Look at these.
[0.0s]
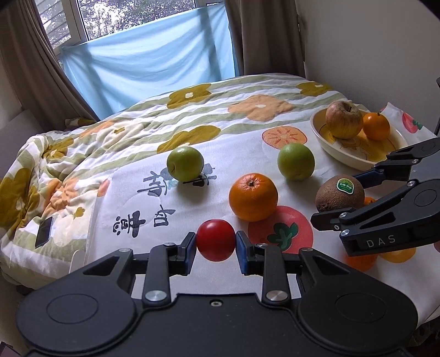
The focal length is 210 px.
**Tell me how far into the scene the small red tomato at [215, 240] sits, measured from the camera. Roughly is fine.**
Around 6in

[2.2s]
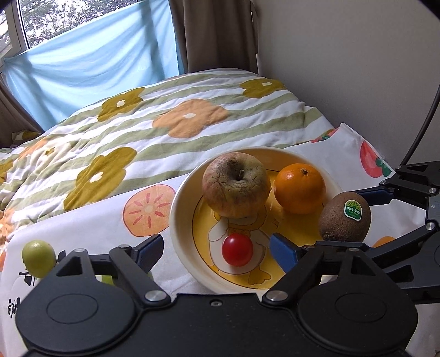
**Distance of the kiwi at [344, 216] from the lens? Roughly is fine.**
Around 6in

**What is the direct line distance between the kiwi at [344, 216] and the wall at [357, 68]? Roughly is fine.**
Around 31in

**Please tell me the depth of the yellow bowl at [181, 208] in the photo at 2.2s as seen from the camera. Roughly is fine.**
Around 9in

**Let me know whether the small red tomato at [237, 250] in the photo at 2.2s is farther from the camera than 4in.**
Yes

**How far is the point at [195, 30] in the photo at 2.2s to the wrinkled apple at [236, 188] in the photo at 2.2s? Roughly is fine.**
Around 50in

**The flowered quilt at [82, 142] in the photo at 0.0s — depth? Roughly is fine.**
Around 37in

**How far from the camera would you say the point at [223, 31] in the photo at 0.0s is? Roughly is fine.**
Around 48in

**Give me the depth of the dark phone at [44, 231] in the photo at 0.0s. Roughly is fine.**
Around 22in

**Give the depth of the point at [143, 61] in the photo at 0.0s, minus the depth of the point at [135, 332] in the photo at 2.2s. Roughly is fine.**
47in

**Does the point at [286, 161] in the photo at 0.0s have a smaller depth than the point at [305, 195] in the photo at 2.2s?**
No

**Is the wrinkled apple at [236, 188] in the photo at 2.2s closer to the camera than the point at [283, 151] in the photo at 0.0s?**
Yes

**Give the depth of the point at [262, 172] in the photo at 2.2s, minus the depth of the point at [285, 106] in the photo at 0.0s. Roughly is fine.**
-25in

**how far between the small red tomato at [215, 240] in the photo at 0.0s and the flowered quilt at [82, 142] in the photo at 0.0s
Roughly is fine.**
Around 44in

